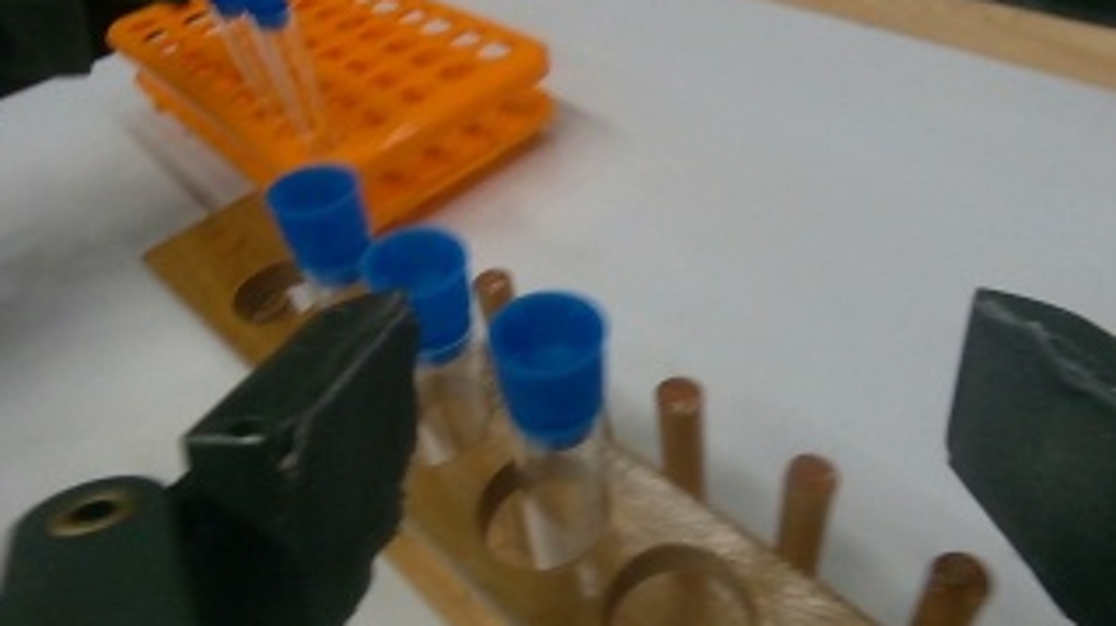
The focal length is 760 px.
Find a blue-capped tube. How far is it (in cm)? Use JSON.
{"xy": [551, 326], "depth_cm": 10.6}
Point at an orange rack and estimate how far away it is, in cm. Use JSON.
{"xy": [435, 106], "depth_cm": 30.7}
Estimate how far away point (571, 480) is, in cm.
11.6
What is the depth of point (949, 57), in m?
0.375
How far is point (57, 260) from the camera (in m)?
0.345
